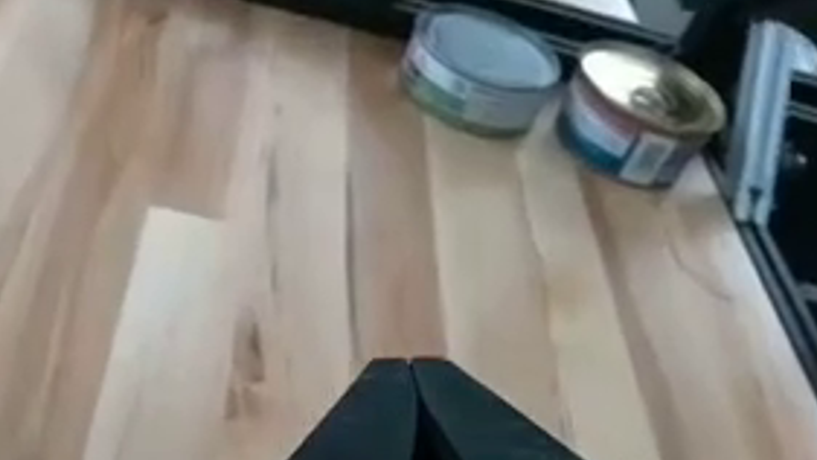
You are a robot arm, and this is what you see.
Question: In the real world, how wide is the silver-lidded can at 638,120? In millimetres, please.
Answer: About 78 mm

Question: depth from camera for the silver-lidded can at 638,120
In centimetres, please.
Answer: About 50.3 cm

